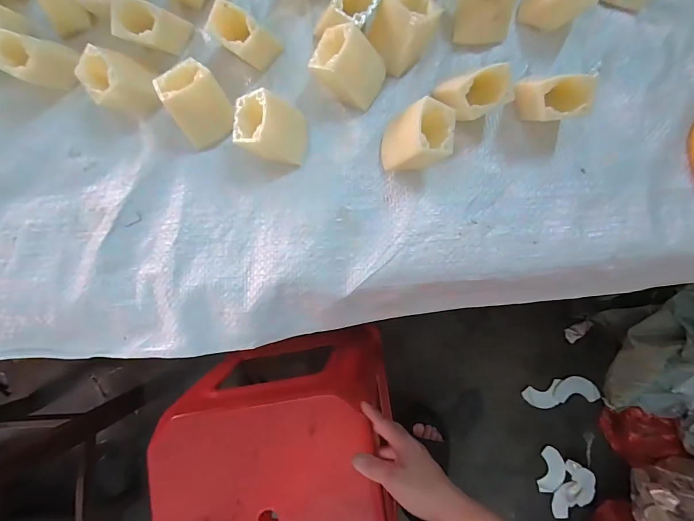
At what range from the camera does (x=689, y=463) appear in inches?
29.55

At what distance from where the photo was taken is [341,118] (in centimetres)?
25.3

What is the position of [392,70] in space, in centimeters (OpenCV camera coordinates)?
(3.3, -13.5, 25.0)

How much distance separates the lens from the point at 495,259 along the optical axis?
23.7cm

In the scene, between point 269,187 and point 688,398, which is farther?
point 688,398

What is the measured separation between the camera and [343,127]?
0.25 metres

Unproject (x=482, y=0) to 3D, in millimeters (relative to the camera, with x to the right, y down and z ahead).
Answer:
(91, -174, 234)

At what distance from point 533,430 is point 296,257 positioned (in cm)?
93.6

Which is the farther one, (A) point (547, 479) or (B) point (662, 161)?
(A) point (547, 479)

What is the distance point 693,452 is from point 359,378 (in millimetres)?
776

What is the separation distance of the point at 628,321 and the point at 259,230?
2.639 feet

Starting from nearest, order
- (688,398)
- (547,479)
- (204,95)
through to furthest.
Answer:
(204,95)
(688,398)
(547,479)

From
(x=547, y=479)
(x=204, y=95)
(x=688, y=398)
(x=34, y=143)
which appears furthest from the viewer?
(x=547, y=479)

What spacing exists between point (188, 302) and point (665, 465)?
42.09 inches

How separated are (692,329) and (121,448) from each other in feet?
4.17

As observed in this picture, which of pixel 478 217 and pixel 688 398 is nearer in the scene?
pixel 478 217

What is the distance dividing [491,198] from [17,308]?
1.091 feet

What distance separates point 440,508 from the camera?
0.33m

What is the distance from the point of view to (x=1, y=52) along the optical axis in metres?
0.23

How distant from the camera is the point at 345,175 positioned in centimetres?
24.3

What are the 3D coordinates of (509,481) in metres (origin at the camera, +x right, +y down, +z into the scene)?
(0.407, 0.550, 0.875)

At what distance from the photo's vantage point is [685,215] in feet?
0.77

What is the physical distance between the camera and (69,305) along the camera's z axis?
238mm
